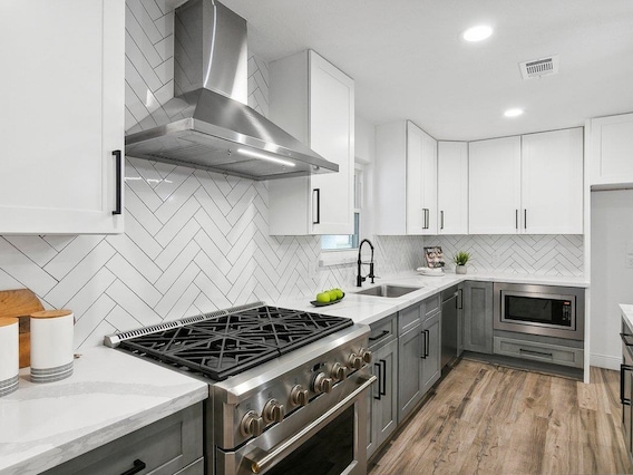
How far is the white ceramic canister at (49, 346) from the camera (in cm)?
112.7
